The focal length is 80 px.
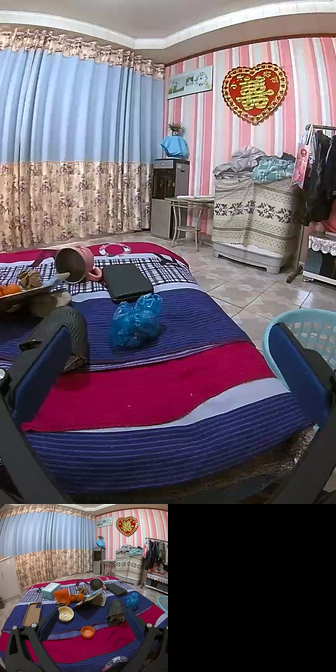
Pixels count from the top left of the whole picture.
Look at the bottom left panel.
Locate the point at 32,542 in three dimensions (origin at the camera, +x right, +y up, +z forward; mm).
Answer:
(-1478, 1221, 1602)

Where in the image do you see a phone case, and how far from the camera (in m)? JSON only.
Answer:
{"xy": [32, 614], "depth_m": 0.275}

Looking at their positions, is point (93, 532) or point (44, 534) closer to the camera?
point (44, 534)

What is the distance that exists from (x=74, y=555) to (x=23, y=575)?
178.0cm

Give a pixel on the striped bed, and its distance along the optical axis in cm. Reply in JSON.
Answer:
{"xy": [104, 650], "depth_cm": 15.5}

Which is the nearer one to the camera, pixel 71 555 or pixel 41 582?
pixel 41 582

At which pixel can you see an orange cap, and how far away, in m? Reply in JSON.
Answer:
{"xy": [87, 631], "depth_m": 0.215}

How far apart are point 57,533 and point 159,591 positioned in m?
3.348

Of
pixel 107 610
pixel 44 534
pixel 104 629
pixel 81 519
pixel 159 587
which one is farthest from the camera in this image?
pixel 81 519

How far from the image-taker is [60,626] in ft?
0.763

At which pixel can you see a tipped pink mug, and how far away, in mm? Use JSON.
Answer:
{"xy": [96, 584], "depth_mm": 463}

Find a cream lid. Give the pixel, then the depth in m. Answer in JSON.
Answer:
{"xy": [65, 614], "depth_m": 0.280}

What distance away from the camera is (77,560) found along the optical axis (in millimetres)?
2736

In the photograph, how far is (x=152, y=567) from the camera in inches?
59.98

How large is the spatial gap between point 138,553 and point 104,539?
160.1 cm

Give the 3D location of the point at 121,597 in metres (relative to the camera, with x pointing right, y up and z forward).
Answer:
(0.196, -0.051, 0.383)

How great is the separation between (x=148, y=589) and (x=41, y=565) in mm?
2977

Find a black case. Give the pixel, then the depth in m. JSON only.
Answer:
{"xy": [116, 589], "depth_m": 0.442}

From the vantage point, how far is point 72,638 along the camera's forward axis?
0.645 ft

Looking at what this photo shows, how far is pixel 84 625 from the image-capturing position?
238 millimetres

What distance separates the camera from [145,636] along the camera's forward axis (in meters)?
0.048

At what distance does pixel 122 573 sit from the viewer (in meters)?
1.994

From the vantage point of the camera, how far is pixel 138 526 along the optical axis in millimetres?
1430
